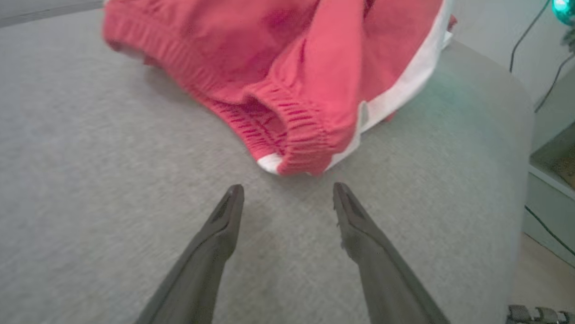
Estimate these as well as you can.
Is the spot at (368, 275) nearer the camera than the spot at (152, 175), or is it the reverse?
The spot at (368, 275)
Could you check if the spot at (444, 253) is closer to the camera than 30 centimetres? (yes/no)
Yes
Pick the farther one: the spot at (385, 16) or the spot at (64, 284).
The spot at (385, 16)
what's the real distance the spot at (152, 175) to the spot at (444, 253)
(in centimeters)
17.4 centimetres
